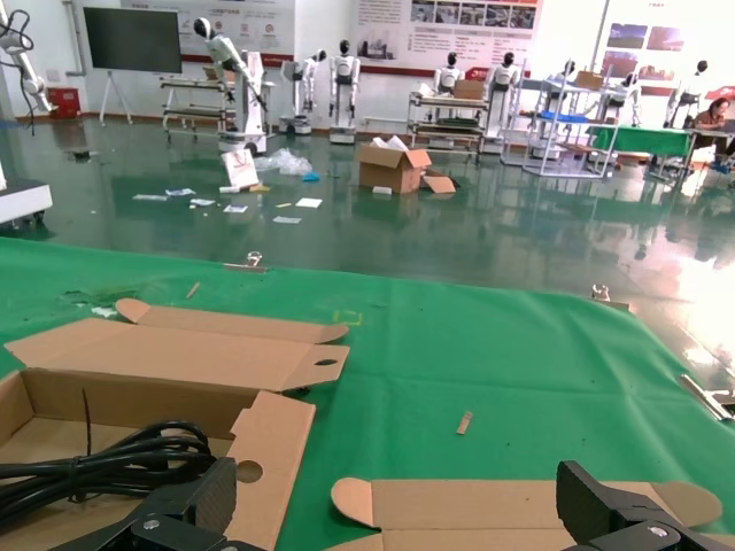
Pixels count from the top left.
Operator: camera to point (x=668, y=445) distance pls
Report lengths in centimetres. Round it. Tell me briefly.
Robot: About 44 centimetres.
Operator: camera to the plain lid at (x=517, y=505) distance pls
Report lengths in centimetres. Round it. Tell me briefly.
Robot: About 36 centimetres.
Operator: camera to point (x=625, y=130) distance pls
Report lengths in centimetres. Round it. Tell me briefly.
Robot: About 474 centimetres.
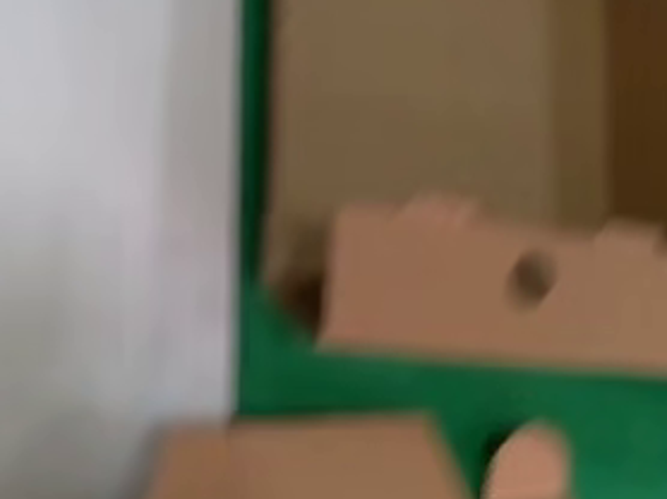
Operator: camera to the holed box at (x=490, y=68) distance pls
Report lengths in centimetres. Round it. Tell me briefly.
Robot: About 45 centimetres.
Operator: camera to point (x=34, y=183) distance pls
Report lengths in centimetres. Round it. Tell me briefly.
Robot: About 34 centimetres.
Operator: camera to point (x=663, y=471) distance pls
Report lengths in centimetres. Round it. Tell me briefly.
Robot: About 44 centimetres.
